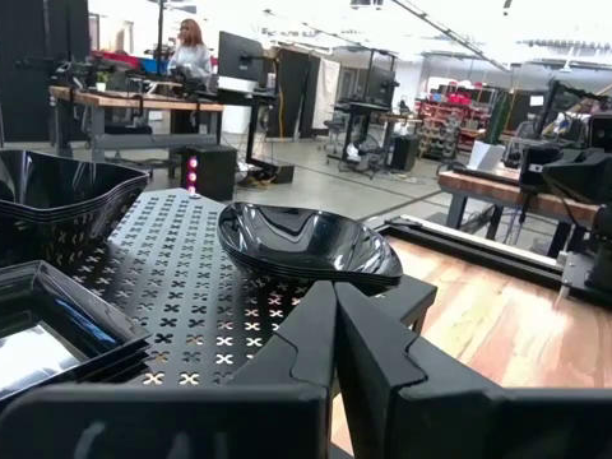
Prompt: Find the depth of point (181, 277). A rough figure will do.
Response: Approximately 20cm.

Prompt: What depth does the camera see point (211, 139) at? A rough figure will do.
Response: It's roughly 426cm from the lens.

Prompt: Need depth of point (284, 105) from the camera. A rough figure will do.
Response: The camera is 567cm from point (284, 105).

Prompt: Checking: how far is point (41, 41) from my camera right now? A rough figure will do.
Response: Approximately 358cm.

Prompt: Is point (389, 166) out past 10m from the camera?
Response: no

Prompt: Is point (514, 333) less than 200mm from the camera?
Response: no

